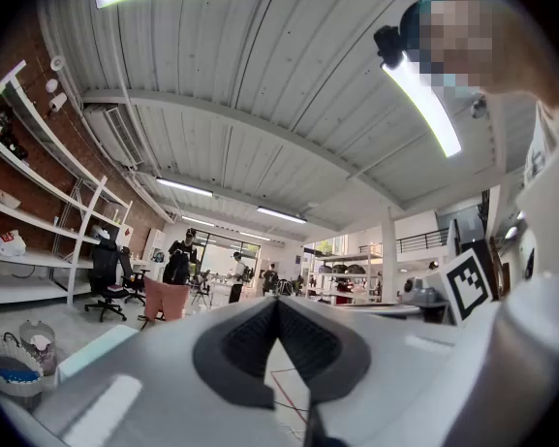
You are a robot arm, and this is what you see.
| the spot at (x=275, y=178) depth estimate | 2.59 m |
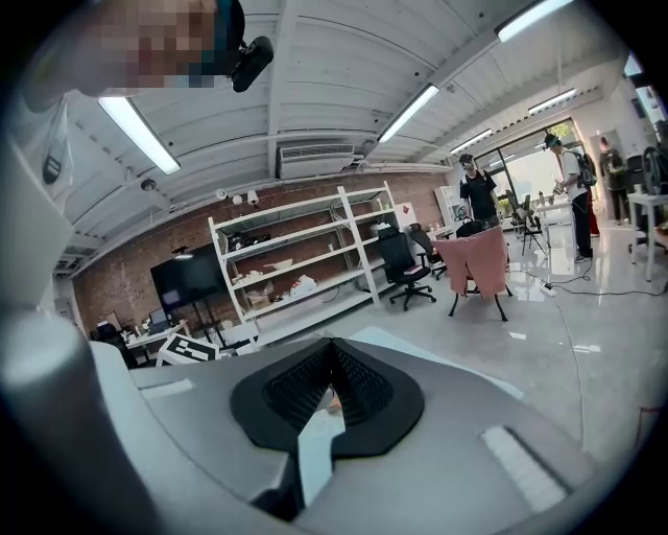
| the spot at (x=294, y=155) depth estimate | 2.05 m |
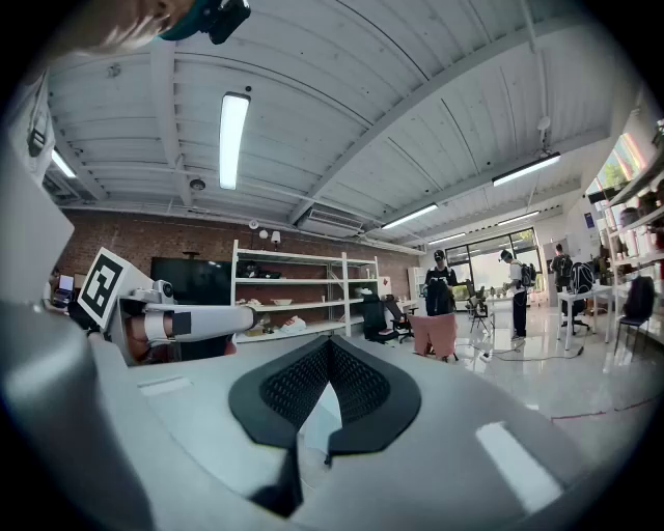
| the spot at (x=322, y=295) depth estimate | 3.31 m |
